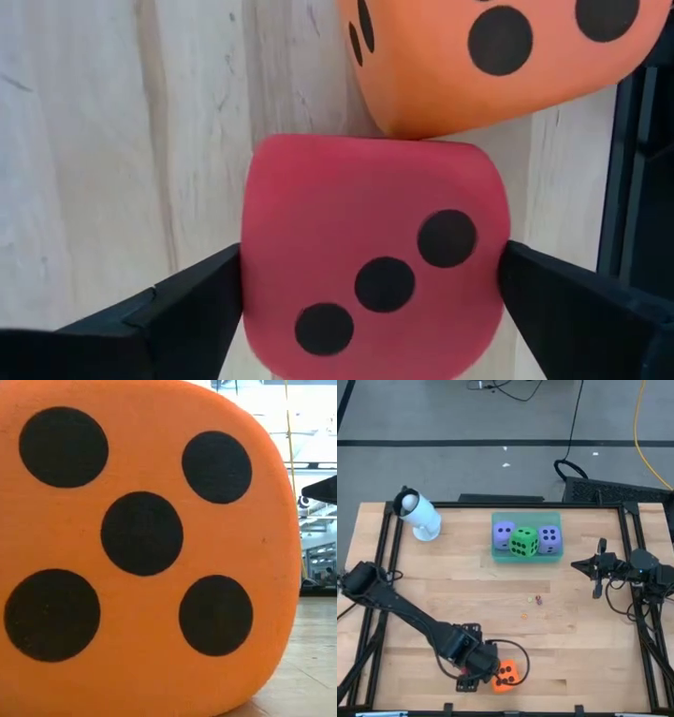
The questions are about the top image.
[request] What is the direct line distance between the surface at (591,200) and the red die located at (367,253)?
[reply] Approximately 121 millimetres.
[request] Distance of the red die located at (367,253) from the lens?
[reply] Approximately 95 millimetres.
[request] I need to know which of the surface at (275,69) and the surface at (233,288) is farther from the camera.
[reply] The surface at (275,69).
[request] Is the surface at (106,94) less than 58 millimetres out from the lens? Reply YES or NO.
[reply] NO.
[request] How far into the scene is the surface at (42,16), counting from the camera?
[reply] Approximately 129 millimetres.
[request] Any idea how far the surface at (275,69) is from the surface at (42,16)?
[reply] Approximately 90 millimetres.
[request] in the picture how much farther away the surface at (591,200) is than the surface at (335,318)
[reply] Approximately 54 millimetres.
